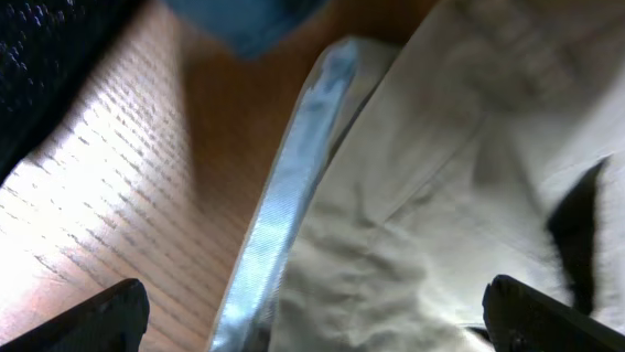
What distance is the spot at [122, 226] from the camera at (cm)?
14.5 centimetres.
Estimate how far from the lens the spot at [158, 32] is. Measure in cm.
12.2 centimetres.
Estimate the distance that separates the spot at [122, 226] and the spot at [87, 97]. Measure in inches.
2.0 inches.
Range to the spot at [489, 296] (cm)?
9.3 centimetres.
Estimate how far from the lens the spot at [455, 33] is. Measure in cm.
14.8 centimetres.
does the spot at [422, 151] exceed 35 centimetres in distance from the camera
No.
